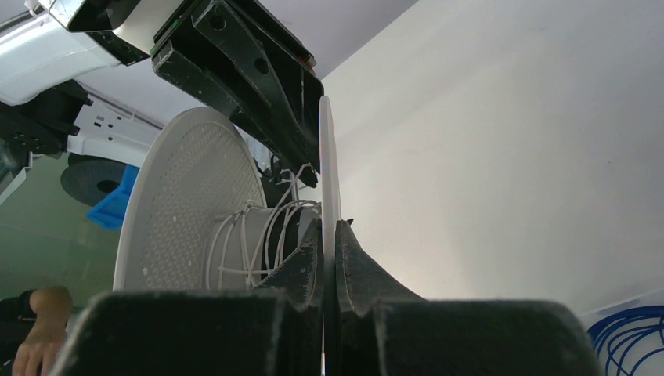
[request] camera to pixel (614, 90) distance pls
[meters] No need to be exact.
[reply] 0.36 meters
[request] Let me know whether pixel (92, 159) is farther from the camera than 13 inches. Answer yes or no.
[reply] yes
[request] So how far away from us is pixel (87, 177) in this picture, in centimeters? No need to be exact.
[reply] 81 centimeters
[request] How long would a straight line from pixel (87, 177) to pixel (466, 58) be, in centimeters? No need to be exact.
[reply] 87 centimeters
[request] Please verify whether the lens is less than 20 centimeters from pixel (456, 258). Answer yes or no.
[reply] no
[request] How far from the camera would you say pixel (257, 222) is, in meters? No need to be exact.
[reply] 0.18 meters
